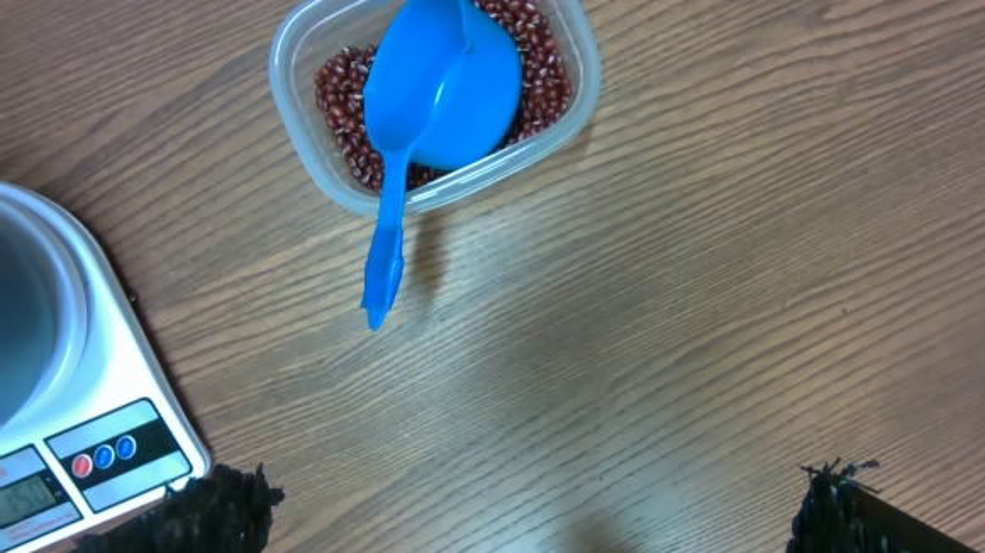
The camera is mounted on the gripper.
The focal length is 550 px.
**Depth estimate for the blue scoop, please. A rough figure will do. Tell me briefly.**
I'd estimate 254 mm.

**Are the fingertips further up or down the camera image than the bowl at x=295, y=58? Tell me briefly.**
The fingertips are further down in the camera image.

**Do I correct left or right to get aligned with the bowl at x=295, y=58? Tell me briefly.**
I'd say left.

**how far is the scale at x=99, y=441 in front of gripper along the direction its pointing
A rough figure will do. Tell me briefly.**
Roughly 193 mm.

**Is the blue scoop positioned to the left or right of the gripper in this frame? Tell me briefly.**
Left, no doubt.

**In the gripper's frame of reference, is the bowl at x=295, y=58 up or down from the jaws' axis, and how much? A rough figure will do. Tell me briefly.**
Shift 69 mm up.

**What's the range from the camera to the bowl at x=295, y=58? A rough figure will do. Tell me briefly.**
280 mm or so.

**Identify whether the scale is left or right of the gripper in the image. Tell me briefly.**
Left, that's it.

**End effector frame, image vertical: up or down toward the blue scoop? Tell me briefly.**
Up, toward the blue scoop.

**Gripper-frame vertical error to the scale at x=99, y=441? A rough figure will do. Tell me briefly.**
The gripper should go 144 mm down.

